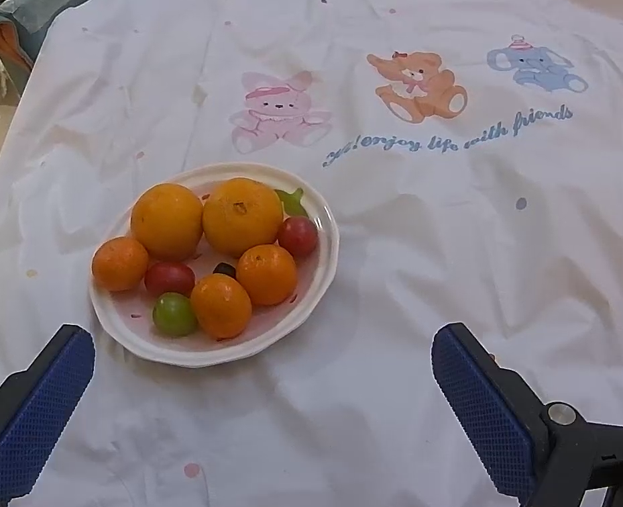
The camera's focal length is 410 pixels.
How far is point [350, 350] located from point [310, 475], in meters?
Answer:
Around 0.085 m, point to point.
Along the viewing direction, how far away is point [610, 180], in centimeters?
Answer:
Estimated at 28.2 cm.
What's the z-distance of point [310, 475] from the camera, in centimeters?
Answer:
Close to 20.7 cm.
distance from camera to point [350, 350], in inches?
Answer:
10.3 in, roughly.
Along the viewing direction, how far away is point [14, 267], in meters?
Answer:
Approximately 0.311 m.
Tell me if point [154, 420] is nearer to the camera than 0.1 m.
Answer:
nope
